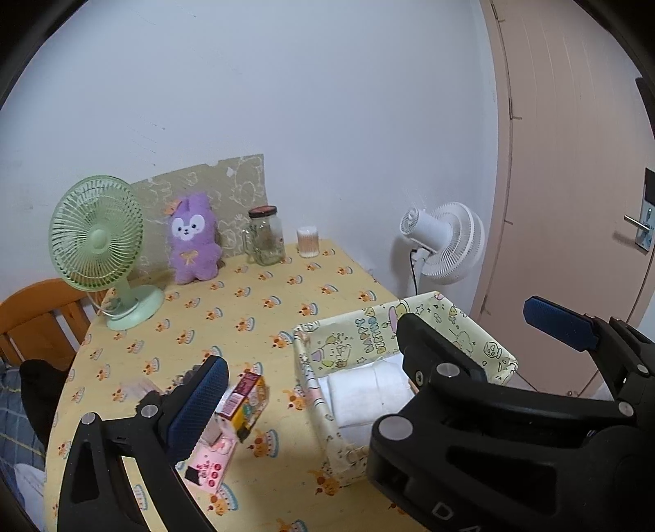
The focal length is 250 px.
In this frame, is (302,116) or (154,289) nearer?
(154,289)

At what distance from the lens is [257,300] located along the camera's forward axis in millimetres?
492

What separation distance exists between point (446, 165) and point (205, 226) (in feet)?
2.892

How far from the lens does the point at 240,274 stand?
0.593 meters

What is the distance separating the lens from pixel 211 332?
407 mm

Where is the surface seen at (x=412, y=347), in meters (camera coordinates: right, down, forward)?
(0.031, 0.023, 0.089)

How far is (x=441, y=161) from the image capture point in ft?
2.707

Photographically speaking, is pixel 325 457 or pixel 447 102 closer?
pixel 325 457

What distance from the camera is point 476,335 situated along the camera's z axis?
243mm

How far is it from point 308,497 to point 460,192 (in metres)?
1.130

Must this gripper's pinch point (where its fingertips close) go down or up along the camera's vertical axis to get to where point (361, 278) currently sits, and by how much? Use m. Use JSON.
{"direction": "up", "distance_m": 0.053}

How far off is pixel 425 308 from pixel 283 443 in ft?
0.786

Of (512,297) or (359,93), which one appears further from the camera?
(512,297)

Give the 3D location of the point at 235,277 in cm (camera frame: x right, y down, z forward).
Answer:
(-23.0, -2.1, 58.0)

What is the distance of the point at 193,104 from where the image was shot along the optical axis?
449 mm

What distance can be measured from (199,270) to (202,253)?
0.042m

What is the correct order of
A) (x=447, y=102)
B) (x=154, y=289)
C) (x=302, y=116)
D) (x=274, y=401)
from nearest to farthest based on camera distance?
(x=274, y=401) < (x=154, y=289) < (x=302, y=116) < (x=447, y=102)

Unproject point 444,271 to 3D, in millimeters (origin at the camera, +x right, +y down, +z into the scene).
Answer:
(357, -48, 731)

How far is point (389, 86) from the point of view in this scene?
614mm

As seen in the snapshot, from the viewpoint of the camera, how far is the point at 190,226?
53.3 cm

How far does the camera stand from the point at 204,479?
18.3 centimetres

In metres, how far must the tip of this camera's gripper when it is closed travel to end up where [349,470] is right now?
0.091

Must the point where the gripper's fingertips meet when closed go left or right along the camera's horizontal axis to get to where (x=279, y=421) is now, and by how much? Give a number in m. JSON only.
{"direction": "left", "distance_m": 0.060}

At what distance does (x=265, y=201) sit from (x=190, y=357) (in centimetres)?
47.5

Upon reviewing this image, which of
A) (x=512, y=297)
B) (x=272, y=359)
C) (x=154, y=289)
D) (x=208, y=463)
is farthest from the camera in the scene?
(x=512, y=297)

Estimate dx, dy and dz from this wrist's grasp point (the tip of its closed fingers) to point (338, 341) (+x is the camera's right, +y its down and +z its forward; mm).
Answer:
(10, 28, 150)
